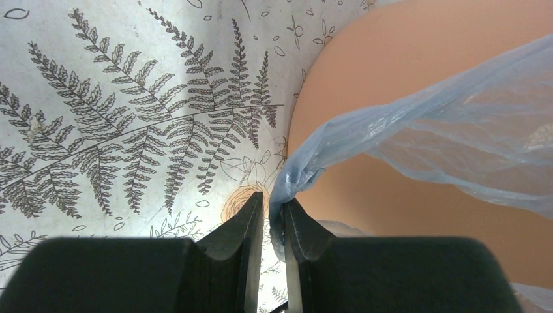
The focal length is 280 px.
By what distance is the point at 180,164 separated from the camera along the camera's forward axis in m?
0.153

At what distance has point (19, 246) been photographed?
11.5 centimetres

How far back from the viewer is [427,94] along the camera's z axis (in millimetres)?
121

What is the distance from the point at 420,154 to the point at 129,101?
5.31 inches

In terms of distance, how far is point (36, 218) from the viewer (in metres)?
0.116

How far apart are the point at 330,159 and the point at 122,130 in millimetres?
99

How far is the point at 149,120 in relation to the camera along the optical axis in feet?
0.443

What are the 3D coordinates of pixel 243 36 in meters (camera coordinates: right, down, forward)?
(-0.019, -0.069, 0.156)

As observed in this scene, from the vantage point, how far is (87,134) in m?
0.120

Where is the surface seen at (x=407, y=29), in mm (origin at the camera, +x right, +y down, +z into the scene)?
(64, -64, 137)

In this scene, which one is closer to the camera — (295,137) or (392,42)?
(392,42)

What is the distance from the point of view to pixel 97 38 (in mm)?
112

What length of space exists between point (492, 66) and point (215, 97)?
128 mm

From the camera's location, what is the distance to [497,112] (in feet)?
0.359

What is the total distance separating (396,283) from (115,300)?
3.1cm

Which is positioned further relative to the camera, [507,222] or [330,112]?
[330,112]

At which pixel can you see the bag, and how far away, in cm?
(469, 130), 11.6 cm

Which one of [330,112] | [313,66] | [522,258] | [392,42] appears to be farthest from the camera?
[313,66]
